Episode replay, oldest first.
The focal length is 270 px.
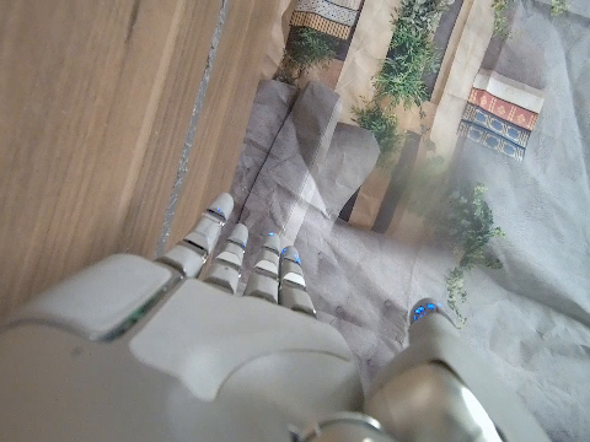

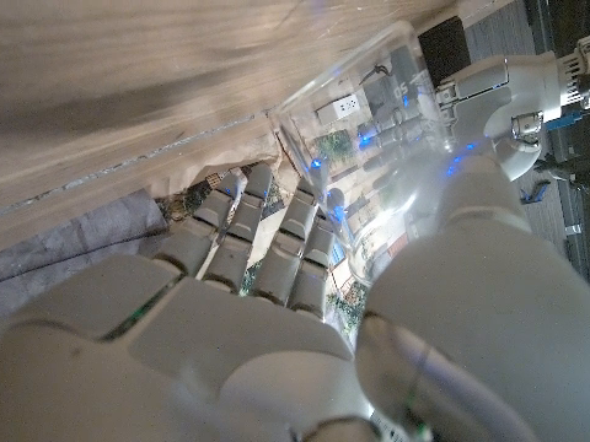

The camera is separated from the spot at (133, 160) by 9.6 inches.
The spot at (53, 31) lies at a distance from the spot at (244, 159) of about 22.2 inches.
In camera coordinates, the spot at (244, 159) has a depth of 24.5 inches.
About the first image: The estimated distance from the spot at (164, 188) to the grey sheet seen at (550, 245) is 27.6 inches.
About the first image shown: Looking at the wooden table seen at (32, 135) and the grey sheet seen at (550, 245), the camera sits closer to the wooden table.
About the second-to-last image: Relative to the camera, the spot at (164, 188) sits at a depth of 9.4 inches.
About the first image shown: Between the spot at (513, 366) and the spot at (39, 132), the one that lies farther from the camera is the spot at (513, 366).
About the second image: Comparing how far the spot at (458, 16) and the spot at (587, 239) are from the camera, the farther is the spot at (587, 239).
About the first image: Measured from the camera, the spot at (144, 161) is 7.7 inches away.
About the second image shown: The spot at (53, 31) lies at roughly 2.7 inches from the camera.
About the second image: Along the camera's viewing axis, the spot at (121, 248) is 18.0 inches out.
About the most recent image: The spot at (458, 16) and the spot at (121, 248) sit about 24.0 inches from each other.
